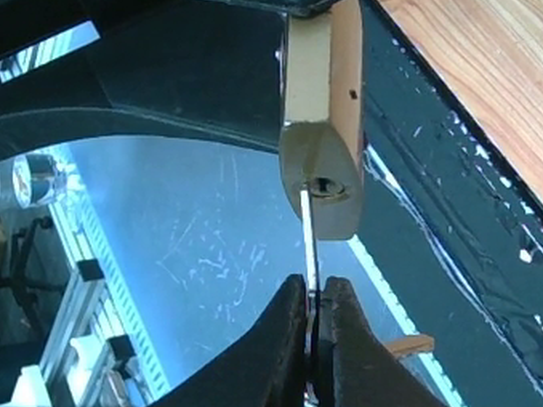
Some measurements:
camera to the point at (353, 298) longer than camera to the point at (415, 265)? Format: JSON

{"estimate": false}

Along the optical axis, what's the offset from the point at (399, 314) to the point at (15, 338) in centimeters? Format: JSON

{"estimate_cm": 319.8}

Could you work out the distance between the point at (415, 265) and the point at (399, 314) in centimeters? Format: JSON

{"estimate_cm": 3.8}

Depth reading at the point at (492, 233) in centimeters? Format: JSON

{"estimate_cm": 38.5}

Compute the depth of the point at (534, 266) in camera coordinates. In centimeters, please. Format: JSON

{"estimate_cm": 36.4}

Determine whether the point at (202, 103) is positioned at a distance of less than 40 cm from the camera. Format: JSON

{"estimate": true}

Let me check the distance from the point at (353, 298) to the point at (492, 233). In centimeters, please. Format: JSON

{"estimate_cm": 28.6}

